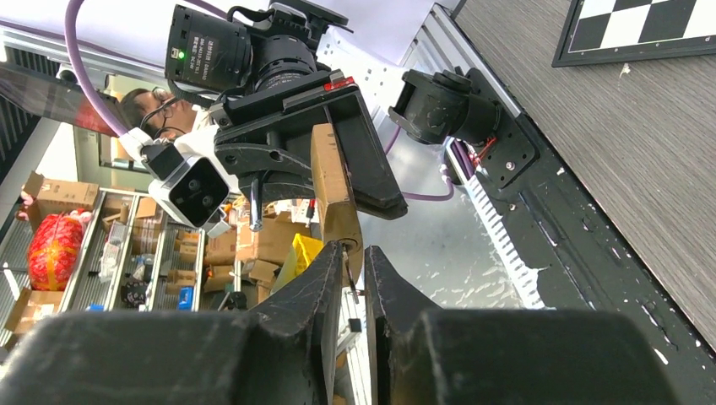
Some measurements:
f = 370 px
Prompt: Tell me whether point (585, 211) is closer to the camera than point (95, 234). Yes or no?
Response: Yes.

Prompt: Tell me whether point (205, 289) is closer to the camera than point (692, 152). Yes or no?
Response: No.

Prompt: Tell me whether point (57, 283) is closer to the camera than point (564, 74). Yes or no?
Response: No.

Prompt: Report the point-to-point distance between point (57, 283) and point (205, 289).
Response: 1.13 m.

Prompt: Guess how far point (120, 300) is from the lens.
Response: 3.13 m.

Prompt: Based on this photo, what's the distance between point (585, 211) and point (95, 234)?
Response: 3.97 m.

